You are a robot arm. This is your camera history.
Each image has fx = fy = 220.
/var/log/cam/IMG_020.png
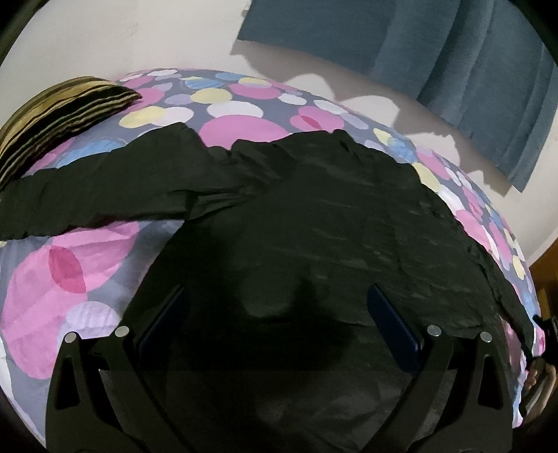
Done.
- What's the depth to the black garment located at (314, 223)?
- 21.9 cm from the camera.
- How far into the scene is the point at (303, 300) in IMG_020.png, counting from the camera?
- 15.6 cm, roughly.
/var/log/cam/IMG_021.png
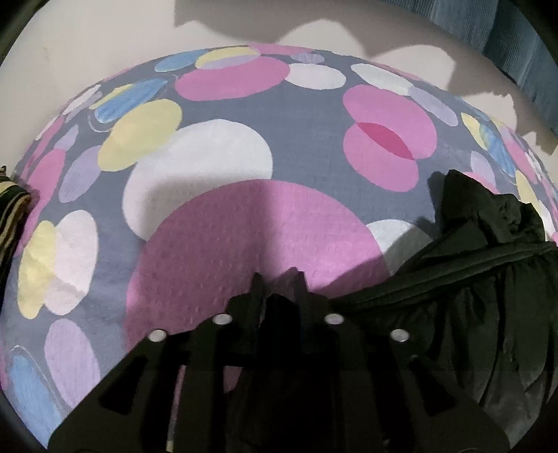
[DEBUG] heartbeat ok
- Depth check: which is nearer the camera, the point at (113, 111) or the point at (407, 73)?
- The point at (113, 111), by the look of it.
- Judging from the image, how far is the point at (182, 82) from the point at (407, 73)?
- Estimated: 39.7 cm.
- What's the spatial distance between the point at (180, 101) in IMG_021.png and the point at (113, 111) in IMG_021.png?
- ~11.1 cm
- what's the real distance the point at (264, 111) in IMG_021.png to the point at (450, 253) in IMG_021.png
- 18.6 cm or so.
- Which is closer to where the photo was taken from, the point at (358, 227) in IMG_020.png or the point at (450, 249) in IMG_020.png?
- The point at (358, 227) in IMG_020.png, by the look of it.
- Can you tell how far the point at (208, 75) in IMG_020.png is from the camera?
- 53.6 cm or so.
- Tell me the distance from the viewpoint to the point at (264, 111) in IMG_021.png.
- Approximately 17.9 cm.
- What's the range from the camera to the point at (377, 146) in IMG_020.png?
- Approximately 47.0 cm.
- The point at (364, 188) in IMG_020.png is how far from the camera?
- Maybe 30.6 cm.
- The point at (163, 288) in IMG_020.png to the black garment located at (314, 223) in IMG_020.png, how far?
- It's about 15.4 cm.
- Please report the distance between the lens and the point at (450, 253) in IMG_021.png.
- 9.6 cm, roughly.
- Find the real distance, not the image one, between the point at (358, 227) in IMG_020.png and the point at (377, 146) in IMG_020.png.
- About 33.9 cm apart.
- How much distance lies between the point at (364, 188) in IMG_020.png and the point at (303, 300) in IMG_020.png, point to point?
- I'd say 21.9 cm.
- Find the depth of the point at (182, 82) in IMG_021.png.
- Maybe 21.3 cm.
